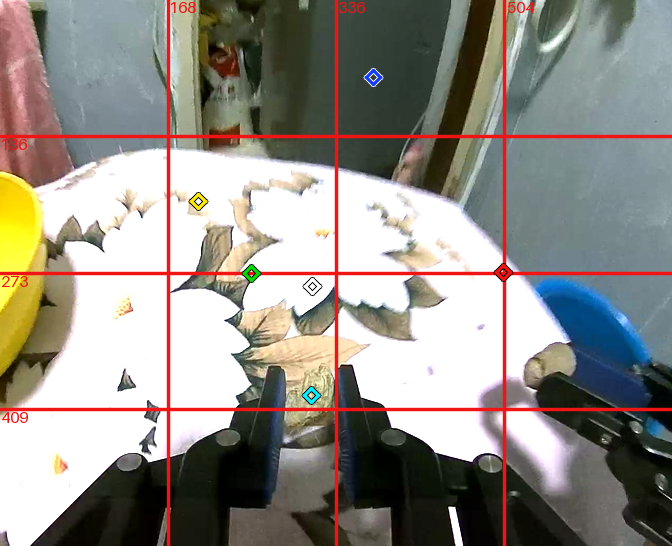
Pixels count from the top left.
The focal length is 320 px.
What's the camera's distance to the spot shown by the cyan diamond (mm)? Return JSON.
{"value_mm": 144}
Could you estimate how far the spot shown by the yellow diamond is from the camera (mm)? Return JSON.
{"value_mm": 184}
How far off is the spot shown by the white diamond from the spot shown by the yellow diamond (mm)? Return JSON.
{"value_mm": 89}
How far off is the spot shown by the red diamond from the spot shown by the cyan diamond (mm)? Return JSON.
{"value_mm": 186}
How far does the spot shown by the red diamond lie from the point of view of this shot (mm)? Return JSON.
{"value_mm": 239}
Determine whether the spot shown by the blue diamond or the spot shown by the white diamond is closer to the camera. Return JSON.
{"value": "spot shown by the white diamond"}
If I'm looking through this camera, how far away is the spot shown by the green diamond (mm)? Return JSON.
{"value_mm": 169}
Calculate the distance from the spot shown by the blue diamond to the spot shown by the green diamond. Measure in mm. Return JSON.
{"value_mm": 998}
